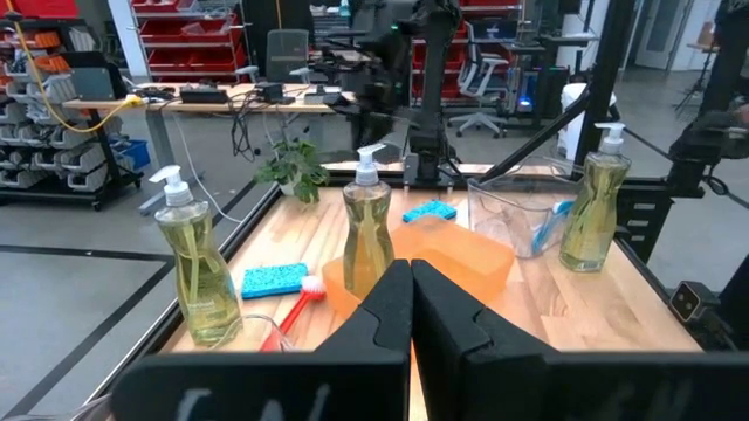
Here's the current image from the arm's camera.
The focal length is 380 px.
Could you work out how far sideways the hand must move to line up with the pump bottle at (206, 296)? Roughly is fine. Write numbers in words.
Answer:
Twenty-three centimetres to the left.
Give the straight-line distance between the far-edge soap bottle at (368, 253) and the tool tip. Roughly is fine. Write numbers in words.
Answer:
Thirty-nine centimetres.
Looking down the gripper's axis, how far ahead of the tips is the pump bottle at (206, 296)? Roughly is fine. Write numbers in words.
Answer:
Thirty-two centimetres.
